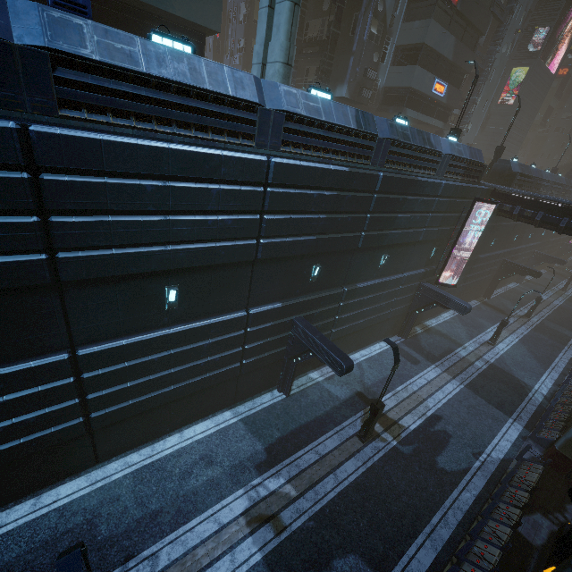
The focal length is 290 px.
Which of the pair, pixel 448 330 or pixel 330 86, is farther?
pixel 448 330

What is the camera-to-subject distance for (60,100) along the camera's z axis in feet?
20.8

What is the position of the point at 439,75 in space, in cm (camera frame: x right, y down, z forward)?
(1418, -1947, 2645)

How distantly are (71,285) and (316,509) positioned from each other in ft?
38.8

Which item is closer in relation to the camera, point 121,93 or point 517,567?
point 121,93

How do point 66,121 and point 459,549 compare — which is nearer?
point 66,121

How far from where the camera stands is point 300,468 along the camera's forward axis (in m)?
12.6

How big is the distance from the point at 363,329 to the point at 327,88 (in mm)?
14061

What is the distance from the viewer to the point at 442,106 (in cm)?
2888

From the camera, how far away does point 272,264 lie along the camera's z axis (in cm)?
1176

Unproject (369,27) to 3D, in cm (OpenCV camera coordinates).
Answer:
(626, -1939, 2144)

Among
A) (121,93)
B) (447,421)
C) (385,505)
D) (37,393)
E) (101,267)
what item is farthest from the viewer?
(447,421)

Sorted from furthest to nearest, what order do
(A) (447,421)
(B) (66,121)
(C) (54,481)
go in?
1. (A) (447,421)
2. (C) (54,481)
3. (B) (66,121)

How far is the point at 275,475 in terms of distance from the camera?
39.9ft

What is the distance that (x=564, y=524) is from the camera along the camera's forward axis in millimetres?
11852

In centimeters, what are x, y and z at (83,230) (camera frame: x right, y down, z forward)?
(-505, -139, 714)

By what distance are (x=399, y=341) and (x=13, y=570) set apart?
73.9ft

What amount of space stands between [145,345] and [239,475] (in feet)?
22.5

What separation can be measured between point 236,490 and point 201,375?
4.67 m

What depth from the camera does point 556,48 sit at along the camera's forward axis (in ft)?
150

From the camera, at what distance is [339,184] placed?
11.6 metres

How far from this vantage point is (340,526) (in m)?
10.9

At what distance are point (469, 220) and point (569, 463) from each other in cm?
1529
